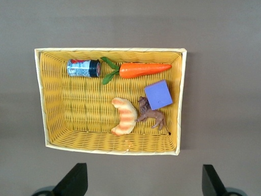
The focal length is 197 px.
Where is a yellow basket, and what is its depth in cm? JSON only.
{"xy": [110, 51], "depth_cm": 48.1}
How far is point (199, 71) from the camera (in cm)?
55.3
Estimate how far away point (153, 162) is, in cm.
61.7
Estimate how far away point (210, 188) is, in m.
0.123
